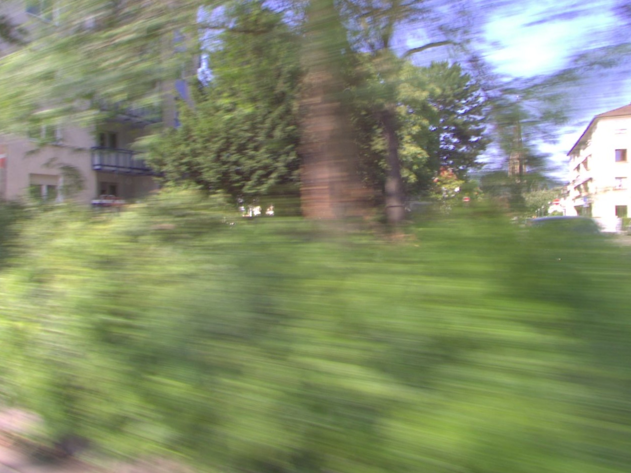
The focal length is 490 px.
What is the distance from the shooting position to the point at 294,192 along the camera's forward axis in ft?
74.4

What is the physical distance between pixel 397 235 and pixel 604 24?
10.3m

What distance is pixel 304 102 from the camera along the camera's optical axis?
4651mm

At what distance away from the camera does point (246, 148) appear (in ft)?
73.2

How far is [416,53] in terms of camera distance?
1766 mm

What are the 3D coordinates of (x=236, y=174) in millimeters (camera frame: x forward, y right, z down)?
(23057, -3705, -2800)

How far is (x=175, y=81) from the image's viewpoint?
301 centimetres

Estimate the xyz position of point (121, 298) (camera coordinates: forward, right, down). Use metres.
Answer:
(3.68, -1.46, 0.45)

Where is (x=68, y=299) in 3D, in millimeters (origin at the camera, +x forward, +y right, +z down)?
(3323, -1677, 412)

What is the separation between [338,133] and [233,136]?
18.0 meters

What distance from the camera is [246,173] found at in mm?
21856

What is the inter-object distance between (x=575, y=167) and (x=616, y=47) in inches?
16.4

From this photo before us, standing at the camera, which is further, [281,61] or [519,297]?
[519,297]

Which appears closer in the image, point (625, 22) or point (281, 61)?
point (625, 22)

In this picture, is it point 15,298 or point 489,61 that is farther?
point 15,298

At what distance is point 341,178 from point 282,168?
17.6 m

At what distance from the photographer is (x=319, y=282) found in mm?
2783

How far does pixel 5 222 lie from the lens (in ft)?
21.2

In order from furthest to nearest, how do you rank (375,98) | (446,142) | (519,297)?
1. (519,297)
2. (446,142)
3. (375,98)

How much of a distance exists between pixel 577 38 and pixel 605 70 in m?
0.16

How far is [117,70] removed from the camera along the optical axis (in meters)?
2.94

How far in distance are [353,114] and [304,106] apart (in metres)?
0.49

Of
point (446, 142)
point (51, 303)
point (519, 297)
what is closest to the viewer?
point (446, 142)
